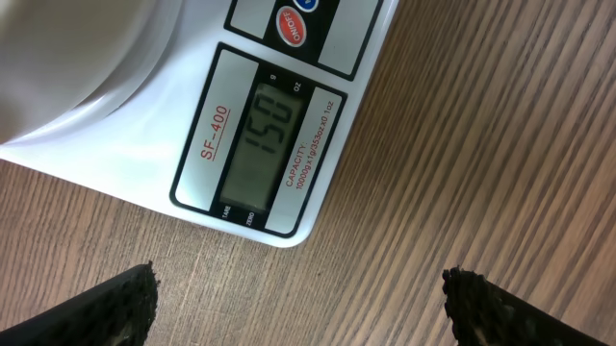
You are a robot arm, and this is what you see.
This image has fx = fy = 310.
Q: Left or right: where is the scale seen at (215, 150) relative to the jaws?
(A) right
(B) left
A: (B) left
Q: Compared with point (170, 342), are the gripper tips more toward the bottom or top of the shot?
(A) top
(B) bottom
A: (A) top
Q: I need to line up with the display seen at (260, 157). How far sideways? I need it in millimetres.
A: left 20 millimetres
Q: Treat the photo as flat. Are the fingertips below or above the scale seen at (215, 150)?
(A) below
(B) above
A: (A) below
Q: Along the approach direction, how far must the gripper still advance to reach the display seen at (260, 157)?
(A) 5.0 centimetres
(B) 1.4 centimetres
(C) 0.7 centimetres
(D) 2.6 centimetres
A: (A) 5.0 centimetres
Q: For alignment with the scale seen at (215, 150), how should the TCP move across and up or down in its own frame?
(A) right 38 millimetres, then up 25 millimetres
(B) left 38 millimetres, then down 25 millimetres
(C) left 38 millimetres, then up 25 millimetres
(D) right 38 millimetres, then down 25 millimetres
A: (C) left 38 millimetres, then up 25 millimetres
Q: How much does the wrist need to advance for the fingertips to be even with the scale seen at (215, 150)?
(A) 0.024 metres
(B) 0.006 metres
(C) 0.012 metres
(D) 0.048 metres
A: (D) 0.048 metres
